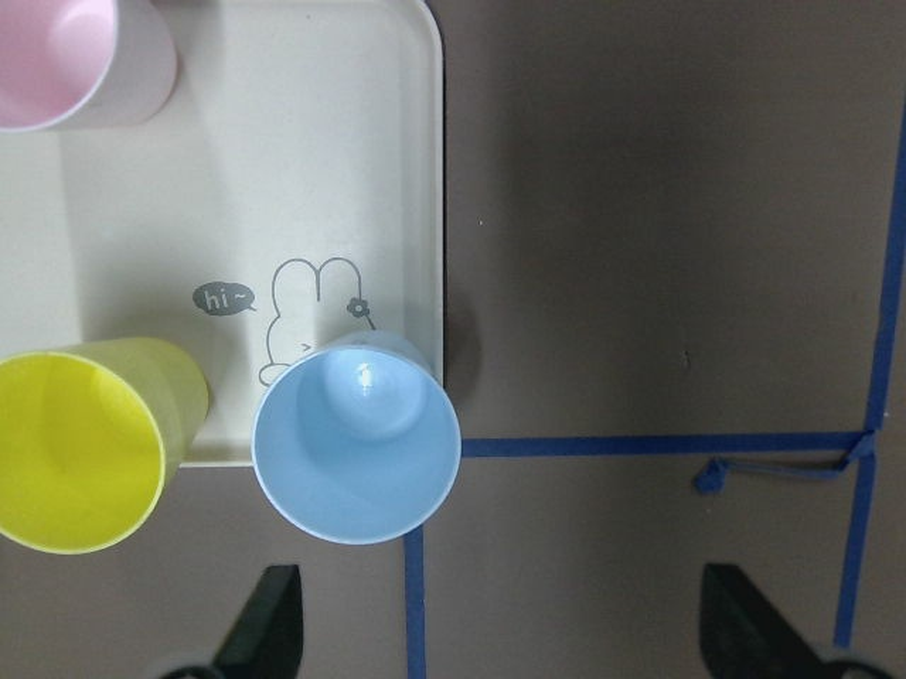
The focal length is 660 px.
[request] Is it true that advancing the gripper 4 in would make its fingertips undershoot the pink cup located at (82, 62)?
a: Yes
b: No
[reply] a
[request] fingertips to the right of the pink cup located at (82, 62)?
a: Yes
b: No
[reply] a
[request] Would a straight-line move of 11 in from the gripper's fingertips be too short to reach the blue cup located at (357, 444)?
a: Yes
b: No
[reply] b
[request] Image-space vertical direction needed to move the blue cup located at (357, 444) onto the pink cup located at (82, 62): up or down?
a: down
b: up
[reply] b
